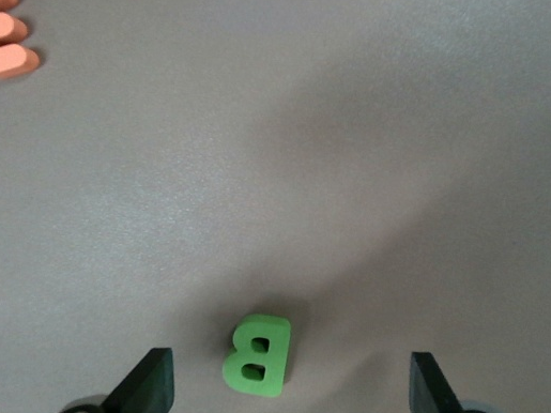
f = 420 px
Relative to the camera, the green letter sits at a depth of 17.0cm.
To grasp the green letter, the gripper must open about 2.2cm.
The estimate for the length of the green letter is 3.3cm.
